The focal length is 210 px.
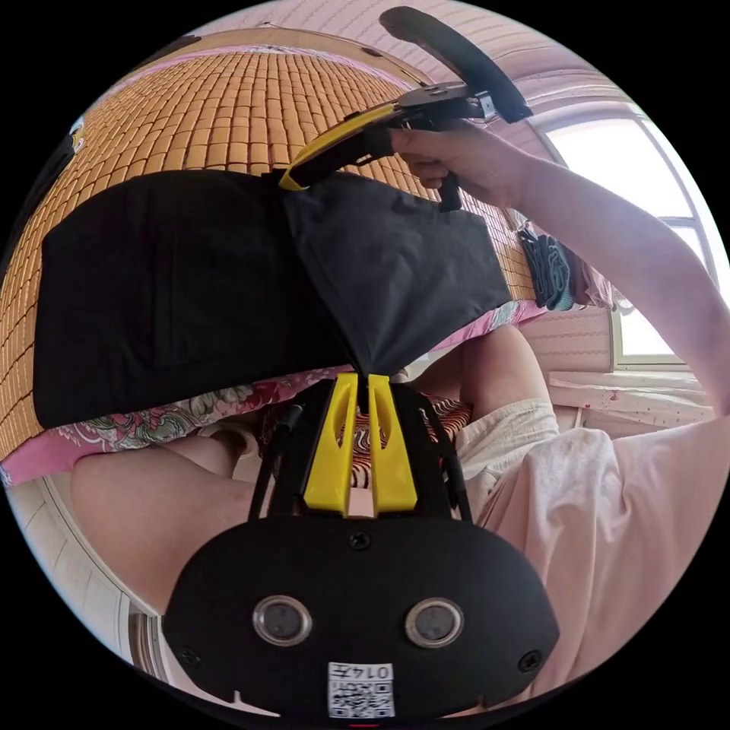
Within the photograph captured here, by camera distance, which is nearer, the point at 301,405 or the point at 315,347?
the point at 301,405

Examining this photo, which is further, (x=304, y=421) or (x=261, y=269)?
(x=261, y=269)

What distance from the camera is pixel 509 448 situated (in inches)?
9.59

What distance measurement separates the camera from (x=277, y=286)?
0.148m

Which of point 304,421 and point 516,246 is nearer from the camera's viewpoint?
point 304,421

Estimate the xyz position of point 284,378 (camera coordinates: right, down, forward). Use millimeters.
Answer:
(-78, 6, 191)

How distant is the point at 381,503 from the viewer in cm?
6.0

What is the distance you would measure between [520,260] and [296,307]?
717mm

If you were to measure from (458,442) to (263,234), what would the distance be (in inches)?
13.46

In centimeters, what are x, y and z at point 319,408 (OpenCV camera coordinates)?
(-2.2, 1.6, 9.3)

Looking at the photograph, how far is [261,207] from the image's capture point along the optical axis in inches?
5.33

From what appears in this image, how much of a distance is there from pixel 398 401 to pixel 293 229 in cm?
15.8

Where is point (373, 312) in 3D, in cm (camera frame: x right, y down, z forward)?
(0.5, -5.1, 17.9)

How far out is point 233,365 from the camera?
0.136 metres

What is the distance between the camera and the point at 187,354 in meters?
0.112

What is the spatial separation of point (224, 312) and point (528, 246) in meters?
0.857

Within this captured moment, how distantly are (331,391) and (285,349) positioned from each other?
0.247 feet

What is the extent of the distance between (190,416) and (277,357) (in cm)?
10.0

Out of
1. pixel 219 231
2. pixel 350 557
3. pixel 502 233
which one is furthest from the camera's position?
pixel 502 233

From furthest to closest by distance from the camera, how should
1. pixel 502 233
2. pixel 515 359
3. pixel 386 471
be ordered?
pixel 502 233
pixel 515 359
pixel 386 471

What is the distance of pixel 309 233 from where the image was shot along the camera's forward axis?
0.155 metres

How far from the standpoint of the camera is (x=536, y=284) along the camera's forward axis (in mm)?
550

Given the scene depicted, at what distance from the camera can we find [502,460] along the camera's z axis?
0.208 m
